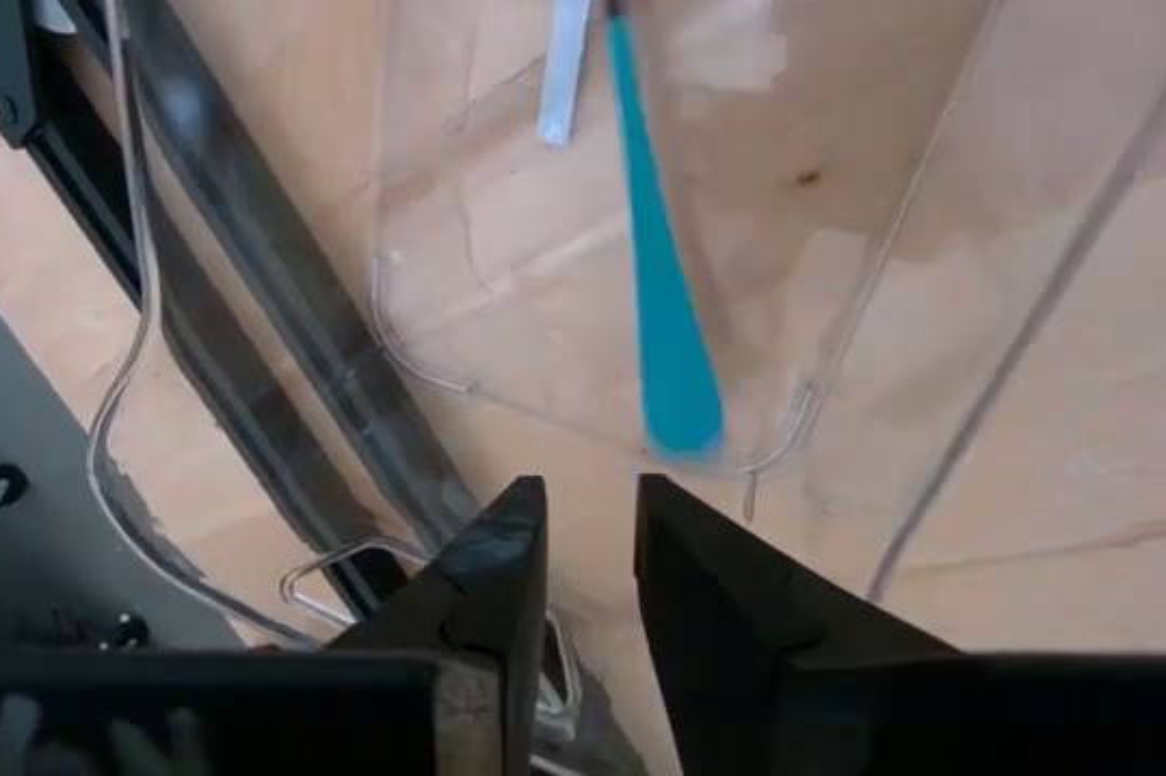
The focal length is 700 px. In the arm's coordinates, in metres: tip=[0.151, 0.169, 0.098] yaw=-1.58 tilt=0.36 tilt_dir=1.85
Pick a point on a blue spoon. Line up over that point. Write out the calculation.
Blue spoon: at (676, 366)
Where the gripper would land: (682, 302)
Gap right in the image ≈ 0.000 m
Gap up in the image ≈ -0.021 m
Image right, in the arm's axes = (cos(yaw), sin(yaw)) = (cos(-1.58), sin(-1.58)) = (-0.009, -1.000)
Image up, in the arm's axes = (-sin(yaw), cos(yaw)) = (1.000, -0.009)
Move = gap right · image right + gap up · image up = 0.000 · (-0.009, -1.000) + (-0.021) · (1.000, -0.009) = (-0.021, 0.000) m
New position = tip + move = (0.151, 0.169) + (-0.021, 0.000) = (0.130, 0.169) m
Length of the move = √((-0.021)² + 0.000²) = 0.021 m
Lined up to begin with (within 0.02 m)? 0.021 ≥ 0.02, so no
